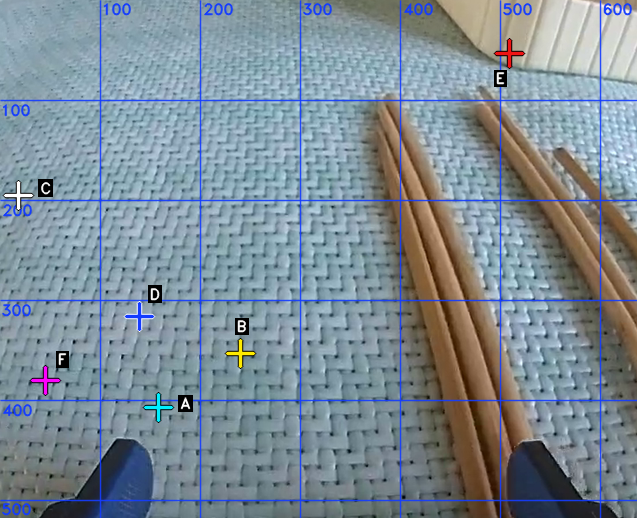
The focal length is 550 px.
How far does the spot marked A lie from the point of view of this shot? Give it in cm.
13.7 cm.
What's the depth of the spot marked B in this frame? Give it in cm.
15.0 cm.
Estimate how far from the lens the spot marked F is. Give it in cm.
14.0 cm.
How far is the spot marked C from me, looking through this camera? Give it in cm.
19.2 cm.
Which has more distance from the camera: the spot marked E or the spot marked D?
The spot marked E.
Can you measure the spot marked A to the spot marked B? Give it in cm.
2.8 cm.
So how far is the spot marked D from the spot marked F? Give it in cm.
3.4 cm.
